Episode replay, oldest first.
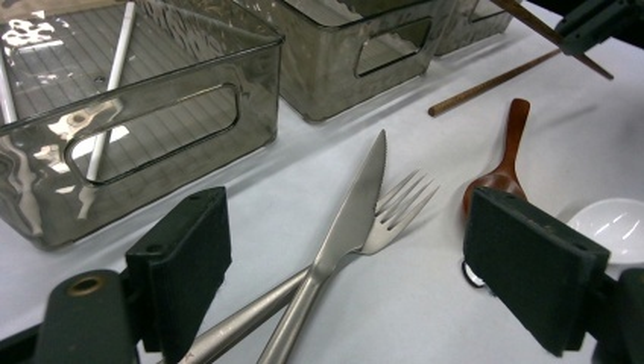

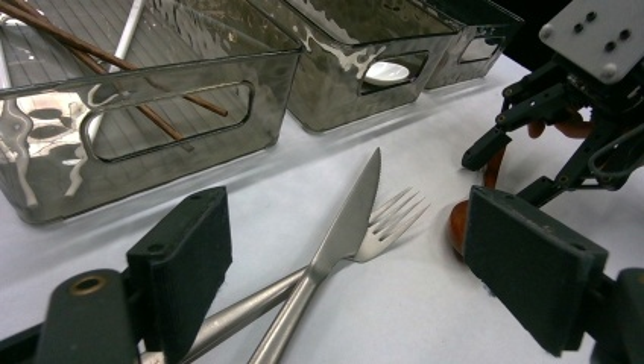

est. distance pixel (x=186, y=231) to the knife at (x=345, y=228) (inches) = 5
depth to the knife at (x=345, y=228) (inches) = 8
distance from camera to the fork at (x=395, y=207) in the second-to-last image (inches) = 8
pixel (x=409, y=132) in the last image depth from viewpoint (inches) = 12
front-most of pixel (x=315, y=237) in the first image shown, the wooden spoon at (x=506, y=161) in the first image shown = pixel (x=315, y=237) in the first image shown
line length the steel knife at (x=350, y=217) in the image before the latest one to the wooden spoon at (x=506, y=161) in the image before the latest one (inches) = 5
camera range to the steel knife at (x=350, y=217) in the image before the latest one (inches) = 8
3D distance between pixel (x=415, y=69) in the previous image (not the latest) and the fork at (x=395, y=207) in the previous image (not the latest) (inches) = 6
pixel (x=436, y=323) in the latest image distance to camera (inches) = 7
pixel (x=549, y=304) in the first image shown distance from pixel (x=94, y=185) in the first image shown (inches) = 7
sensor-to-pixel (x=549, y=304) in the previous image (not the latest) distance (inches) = 3
